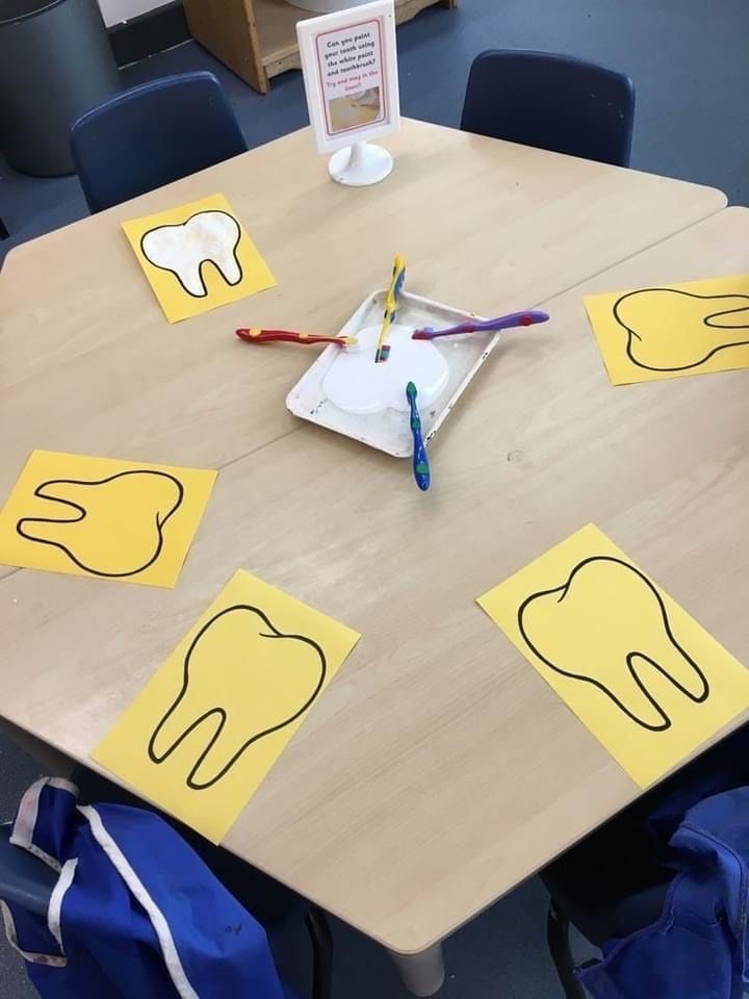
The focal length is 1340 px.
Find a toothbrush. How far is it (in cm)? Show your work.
Position in the image: (484, 325)
Endpoints: (411, 336), (547, 315)
Apparent size = sqrt((547 - 411)^2 + (336 - 315)^2) = 138 px
True size ≈ 14.1 cm
Distance = focal length * true size / apparent size = 1340 * 14.1 / 138 = 136.9 cm
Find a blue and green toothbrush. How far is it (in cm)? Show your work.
Position in the image: (418, 442)
Endpoints: (410, 382), (424, 491)
Apparent size = sqrt((424 - 410)^2 + (491 - 382)^2) = 110 px
True size ≈ 10.4 cm
Distance = focal length * true size / apparent size = 1340 * 10.4 / 110 = 126.7 cm
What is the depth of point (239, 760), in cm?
112.9
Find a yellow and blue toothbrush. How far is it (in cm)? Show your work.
Position in the image: (390, 307)
Endpoints: (379, 363), (399, 254)
Apparent size = sqrt((399 - 379)^2 + (363 - 254)^2) = 111 px
True size ≈ 11.7 cm
Distance = focal length * true size / apparent size = 1340 * 11.7 / 111 = 141.2 cm
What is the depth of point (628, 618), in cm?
117.5
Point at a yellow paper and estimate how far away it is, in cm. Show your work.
Position in the image: (226, 705)
Endpoints: (149, 798), (305, 605)
Apparent size = sqrt((305 - 149)^2 + (798 - 605)^2) = 248 px
True size ≈ 21.5 cm
Distance = focal length * true size / apparent size = 1340 * 21.5 / 248 = 116.2 cm
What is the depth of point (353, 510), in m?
1.26
